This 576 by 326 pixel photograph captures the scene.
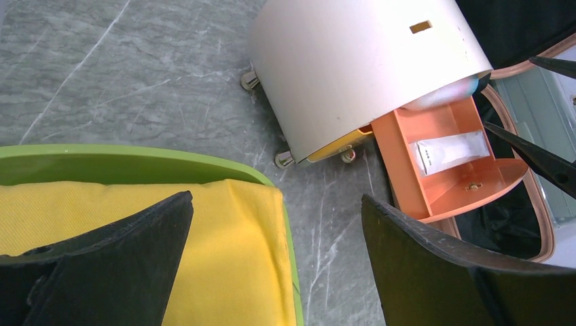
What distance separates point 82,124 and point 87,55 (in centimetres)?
8.5

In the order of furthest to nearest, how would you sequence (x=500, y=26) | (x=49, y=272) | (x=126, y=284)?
(x=500, y=26) > (x=126, y=284) > (x=49, y=272)

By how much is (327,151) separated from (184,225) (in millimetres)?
215

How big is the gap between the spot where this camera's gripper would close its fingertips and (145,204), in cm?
13.8

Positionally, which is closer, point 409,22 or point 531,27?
point 409,22

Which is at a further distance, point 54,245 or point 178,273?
point 178,273

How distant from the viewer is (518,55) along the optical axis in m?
0.64

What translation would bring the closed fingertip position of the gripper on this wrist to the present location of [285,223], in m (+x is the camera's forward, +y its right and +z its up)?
(0.156, 0.004, -0.044)

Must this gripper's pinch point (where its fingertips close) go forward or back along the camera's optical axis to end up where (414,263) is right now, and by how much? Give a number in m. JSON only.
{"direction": "back", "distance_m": 0.062}

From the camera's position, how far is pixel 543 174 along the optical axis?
26.1 centimetres

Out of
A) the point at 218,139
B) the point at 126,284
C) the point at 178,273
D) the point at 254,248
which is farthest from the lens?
the point at 218,139

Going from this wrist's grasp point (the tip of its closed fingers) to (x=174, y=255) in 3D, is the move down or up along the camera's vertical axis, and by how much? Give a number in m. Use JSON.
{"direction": "down", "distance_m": 0.022}

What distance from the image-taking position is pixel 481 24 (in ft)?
1.75

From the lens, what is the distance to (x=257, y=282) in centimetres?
27.0

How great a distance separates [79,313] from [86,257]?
0.01m

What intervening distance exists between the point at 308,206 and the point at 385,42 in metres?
0.25

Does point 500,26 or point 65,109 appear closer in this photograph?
point 65,109

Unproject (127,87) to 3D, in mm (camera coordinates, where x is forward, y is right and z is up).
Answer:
(340, -187, 91)

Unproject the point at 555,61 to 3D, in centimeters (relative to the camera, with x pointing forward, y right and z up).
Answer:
(25.5, 23.6, 9.1)

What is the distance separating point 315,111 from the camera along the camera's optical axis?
0.988ft

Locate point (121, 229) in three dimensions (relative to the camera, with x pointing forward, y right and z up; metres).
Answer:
(0.094, -0.053, -0.021)

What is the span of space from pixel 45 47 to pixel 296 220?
352 mm

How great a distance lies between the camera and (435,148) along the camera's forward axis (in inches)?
10.74

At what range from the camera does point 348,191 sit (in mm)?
489

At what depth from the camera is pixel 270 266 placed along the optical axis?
0.930 ft

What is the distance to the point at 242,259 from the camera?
0.27 metres

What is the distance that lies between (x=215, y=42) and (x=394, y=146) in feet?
1.01
